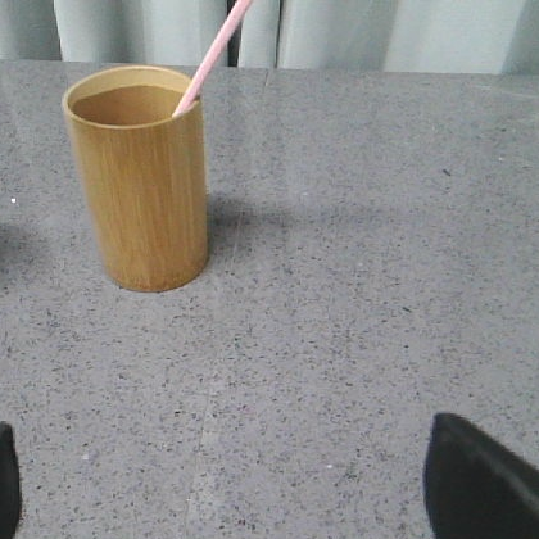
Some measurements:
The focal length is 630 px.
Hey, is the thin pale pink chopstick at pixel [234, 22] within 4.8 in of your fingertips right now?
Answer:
no
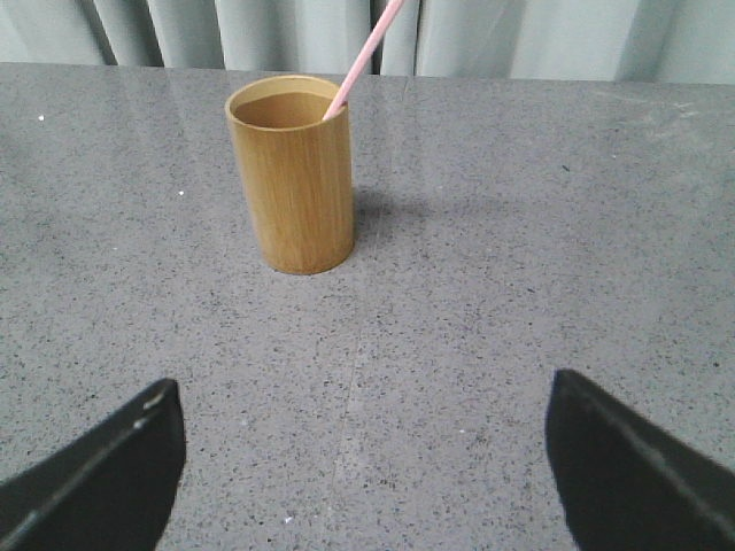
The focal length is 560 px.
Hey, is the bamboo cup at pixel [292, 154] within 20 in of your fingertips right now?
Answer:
yes
